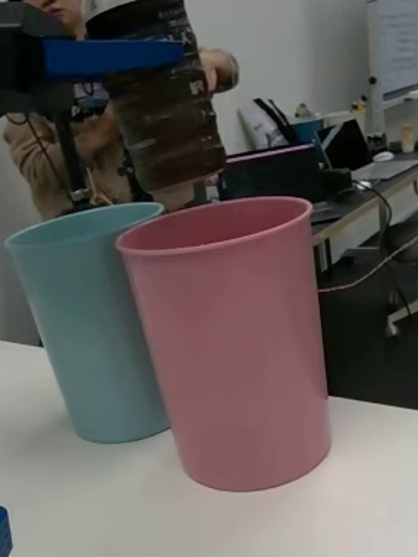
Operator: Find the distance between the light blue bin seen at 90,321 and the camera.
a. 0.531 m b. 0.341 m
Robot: a
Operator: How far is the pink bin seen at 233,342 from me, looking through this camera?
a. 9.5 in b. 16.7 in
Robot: b
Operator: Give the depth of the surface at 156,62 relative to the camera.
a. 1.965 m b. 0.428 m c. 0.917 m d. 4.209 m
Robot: b
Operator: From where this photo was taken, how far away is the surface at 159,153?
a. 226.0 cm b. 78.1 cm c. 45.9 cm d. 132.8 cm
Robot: c
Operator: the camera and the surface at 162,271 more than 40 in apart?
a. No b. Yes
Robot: a
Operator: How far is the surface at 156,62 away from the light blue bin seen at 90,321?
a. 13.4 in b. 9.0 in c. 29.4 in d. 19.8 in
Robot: b
